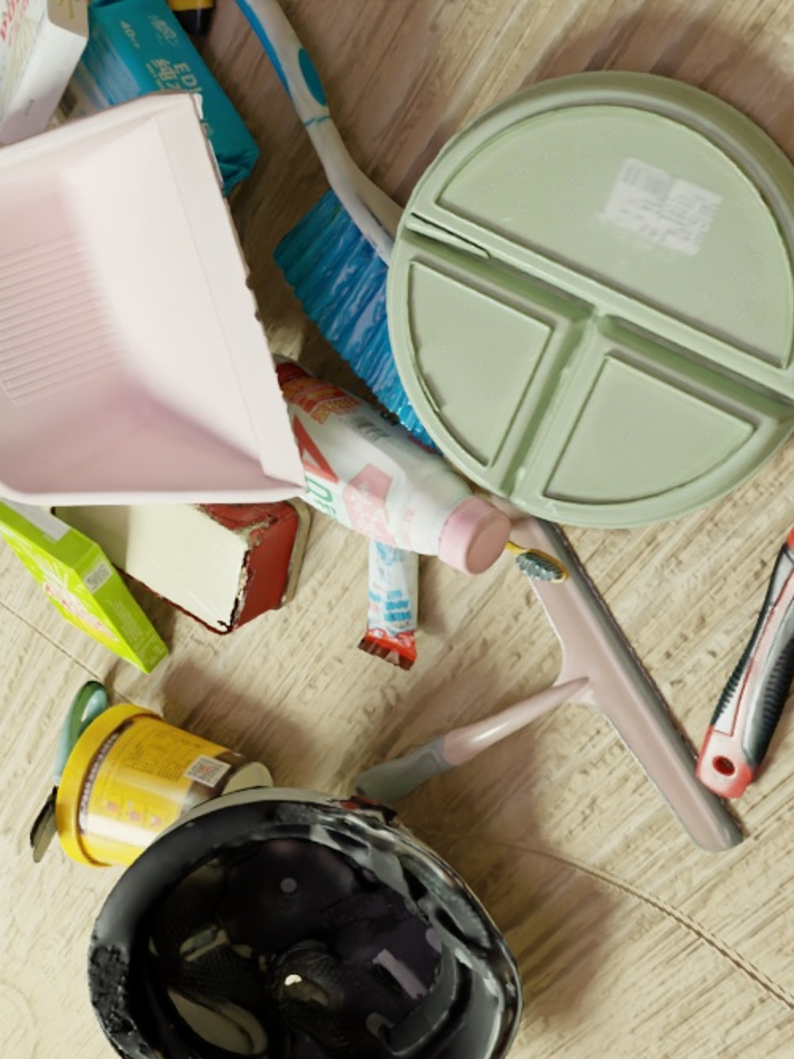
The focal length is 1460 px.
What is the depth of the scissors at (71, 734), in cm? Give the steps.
Opposite edges: (100, 681), (29, 848)
True size across the line of sight: about 13.0 cm
Size in pixels = sqrt((100 - 29)^2 + (848 - 681)^2) = 181 px
Depth = focal length * true size / size in pixels = 1460 * 13.0 / 181 = 104.9 cm
